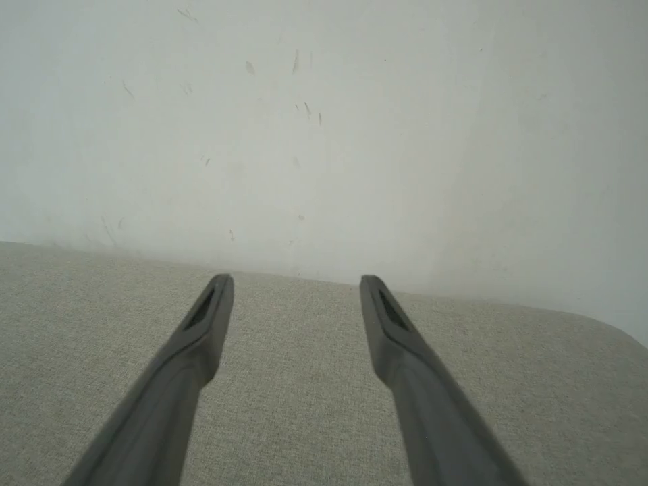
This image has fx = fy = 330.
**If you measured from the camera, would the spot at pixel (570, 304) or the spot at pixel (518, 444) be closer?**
The spot at pixel (518, 444).

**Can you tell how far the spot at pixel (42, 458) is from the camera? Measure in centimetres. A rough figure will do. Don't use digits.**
Twenty-one centimetres.

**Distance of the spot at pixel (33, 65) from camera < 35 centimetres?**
No.

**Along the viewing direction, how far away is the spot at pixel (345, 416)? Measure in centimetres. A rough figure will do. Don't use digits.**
Twenty-six centimetres.

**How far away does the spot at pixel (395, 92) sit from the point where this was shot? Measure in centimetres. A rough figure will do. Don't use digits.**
Forty-two centimetres.

